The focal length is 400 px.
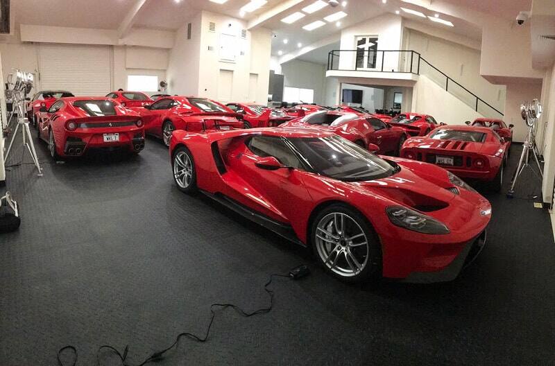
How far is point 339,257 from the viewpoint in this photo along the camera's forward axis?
10.6 ft

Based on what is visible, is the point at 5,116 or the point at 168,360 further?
the point at 5,116

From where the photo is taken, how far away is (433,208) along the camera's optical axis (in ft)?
10.8

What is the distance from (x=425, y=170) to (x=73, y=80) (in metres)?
19.5

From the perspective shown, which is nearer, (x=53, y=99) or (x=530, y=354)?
(x=530, y=354)

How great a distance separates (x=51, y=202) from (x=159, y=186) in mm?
1409

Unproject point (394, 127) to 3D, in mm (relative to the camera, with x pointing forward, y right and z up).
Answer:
(10641, 3120, 1490)

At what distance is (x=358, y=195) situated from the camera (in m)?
3.06

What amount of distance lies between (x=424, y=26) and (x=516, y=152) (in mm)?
10445

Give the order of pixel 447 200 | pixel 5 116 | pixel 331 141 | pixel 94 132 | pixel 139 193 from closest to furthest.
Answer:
pixel 447 200, pixel 331 141, pixel 139 193, pixel 94 132, pixel 5 116

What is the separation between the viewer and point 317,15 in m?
20.3

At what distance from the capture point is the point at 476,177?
615 cm

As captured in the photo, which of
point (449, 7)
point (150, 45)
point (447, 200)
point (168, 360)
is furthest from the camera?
point (150, 45)

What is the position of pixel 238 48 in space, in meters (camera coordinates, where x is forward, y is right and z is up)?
(19.75, -1.91, 6.68)

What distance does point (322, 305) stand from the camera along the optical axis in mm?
2891

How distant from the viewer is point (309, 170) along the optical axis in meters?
3.61

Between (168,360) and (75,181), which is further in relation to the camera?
(75,181)

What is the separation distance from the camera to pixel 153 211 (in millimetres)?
4742

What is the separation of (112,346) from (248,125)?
8.58m

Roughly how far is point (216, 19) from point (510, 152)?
44.6 feet

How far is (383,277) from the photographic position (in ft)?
9.85

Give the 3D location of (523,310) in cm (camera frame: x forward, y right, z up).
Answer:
(292, 180, -94)

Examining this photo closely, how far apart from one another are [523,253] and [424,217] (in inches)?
71.0
